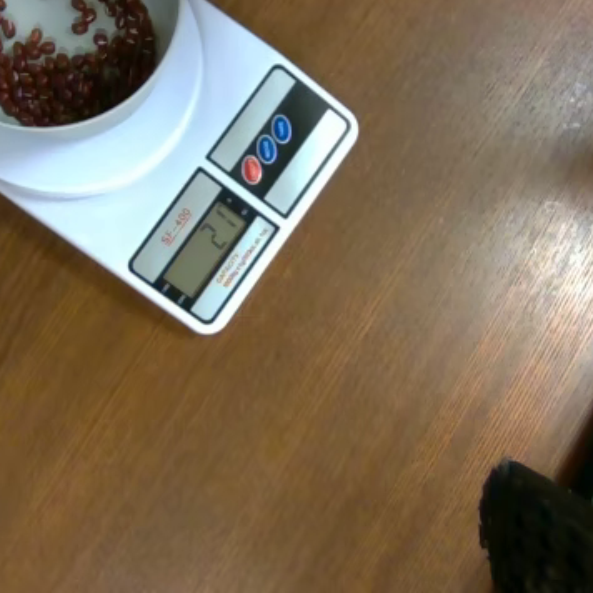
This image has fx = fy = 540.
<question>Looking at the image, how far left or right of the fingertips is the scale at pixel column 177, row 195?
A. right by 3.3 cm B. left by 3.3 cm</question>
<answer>B</answer>
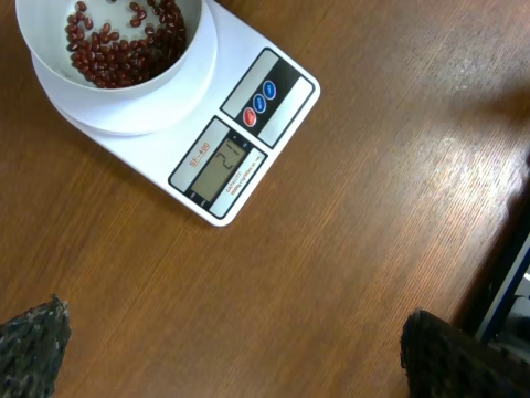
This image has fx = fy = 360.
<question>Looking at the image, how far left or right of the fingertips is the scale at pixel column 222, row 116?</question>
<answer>Left by 1.5 cm</answer>
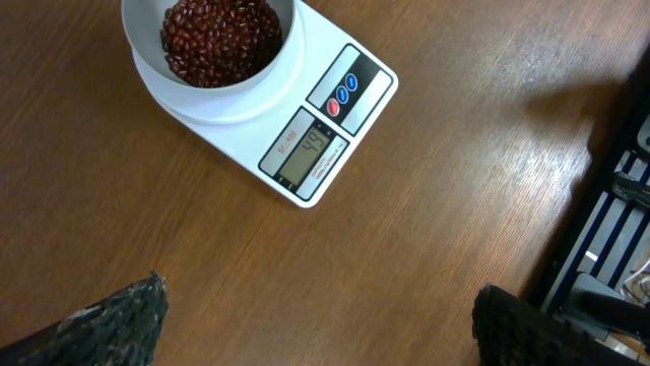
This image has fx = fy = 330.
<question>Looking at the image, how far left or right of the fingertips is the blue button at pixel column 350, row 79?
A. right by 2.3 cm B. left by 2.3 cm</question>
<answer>A</answer>
